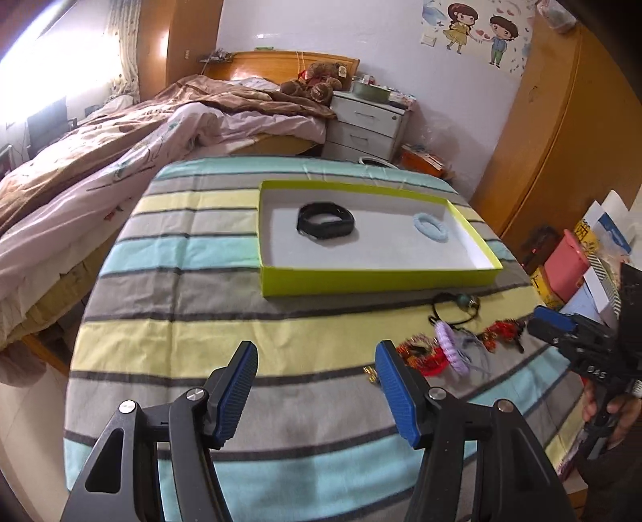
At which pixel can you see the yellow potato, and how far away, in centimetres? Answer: No yellow potato in view
At which pixel can you see the green-walled tray, and how far away, in centimetres? Answer: column 372, row 281, 20.6 centimetres
